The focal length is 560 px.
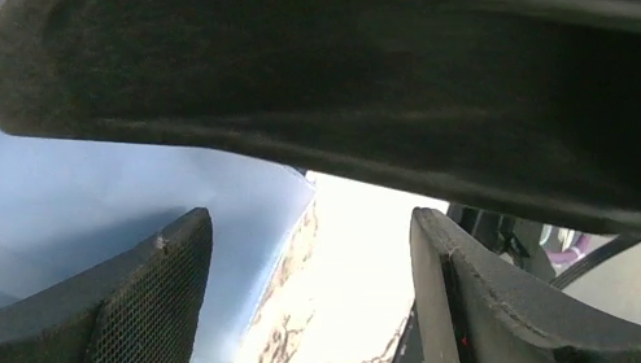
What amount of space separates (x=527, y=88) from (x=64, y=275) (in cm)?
11.7

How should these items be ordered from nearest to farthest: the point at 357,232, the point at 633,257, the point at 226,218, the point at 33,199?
the point at 33,199
the point at 226,218
the point at 357,232
the point at 633,257

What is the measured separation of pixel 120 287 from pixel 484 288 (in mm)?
58

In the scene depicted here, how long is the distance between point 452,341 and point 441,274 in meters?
0.014

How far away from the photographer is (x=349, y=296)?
22.0 cm

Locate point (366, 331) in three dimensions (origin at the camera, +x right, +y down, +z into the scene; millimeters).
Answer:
(19, 60, 228)

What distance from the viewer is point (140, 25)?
60 millimetres

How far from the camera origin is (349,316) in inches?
8.66

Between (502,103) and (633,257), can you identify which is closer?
(502,103)

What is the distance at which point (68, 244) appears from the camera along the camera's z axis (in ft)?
0.445

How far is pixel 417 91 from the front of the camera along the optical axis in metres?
0.062

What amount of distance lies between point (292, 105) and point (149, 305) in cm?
5.3

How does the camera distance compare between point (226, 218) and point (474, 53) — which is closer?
point (474, 53)

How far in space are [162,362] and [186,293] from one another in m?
0.019

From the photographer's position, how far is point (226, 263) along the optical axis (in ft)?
0.544

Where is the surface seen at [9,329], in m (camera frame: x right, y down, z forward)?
(-0.039, 0.019, 0.073)

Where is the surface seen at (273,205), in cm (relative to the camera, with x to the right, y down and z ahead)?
(-1.5, 0.7, 17.7)

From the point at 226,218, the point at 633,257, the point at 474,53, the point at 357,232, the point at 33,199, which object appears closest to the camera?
the point at 474,53

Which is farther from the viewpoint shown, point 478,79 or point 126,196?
point 126,196

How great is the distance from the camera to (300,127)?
6.7 centimetres

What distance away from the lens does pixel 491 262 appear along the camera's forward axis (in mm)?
102

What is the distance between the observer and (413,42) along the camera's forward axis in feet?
0.189

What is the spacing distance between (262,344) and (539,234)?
194mm
